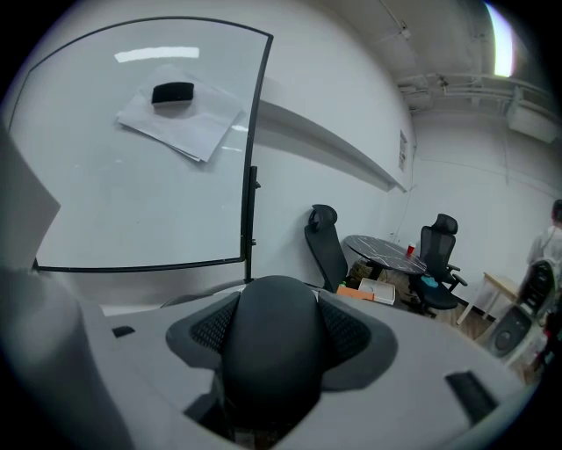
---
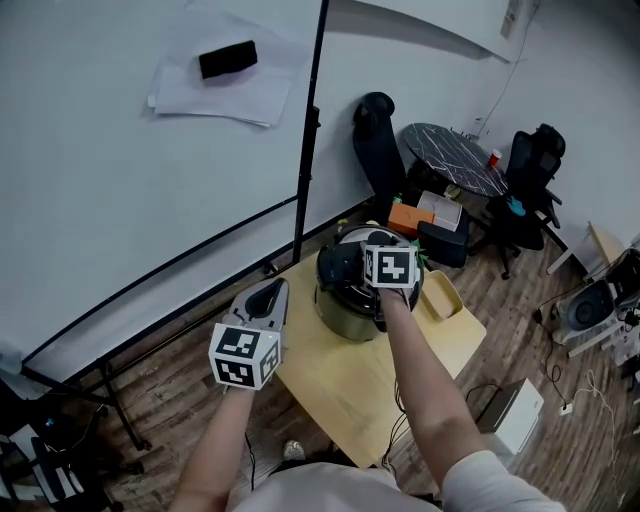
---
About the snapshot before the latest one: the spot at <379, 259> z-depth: 82.8 cm
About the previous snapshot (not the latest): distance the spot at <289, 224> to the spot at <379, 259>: 71.6 cm
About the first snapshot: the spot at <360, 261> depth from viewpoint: 160.8 cm
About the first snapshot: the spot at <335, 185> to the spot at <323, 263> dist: 63.2 cm
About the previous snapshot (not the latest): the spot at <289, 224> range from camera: 90.0 cm
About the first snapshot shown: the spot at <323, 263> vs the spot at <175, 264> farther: the spot at <323, 263>
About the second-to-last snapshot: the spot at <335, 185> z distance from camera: 100.1 cm
